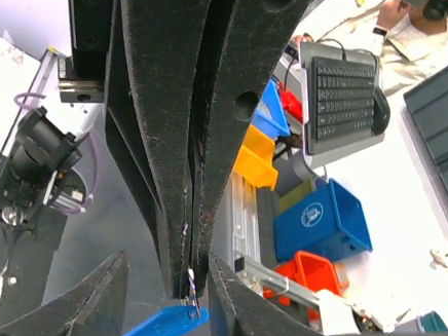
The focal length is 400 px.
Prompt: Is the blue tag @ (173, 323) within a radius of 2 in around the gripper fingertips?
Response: Yep.

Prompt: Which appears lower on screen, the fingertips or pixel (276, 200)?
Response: The fingertips.

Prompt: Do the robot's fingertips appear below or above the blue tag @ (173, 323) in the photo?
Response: Above.

